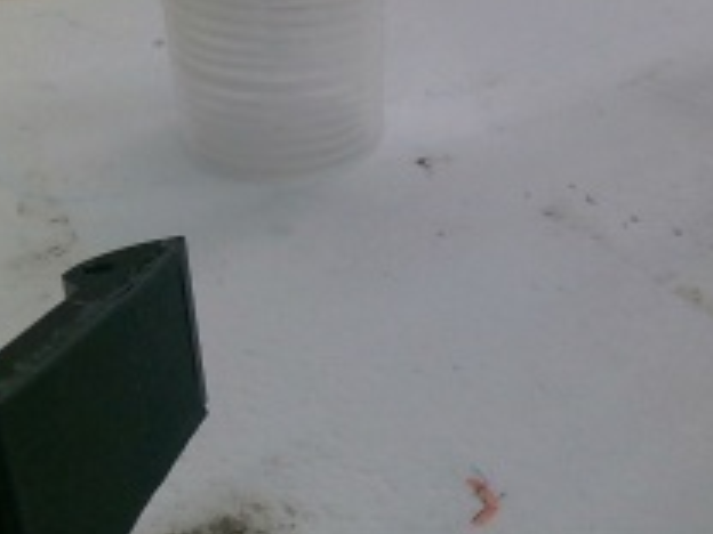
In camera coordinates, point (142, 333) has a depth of 0.09 m.
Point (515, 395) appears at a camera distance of 0.17 m.
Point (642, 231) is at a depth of 0.22 m.
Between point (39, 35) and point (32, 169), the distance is 0.12 m.
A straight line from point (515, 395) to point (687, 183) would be 0.12 m long.
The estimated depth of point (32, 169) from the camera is 0.26 m.
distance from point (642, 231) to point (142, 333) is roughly 0.18 m
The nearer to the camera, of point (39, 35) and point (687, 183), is point (687, 183).
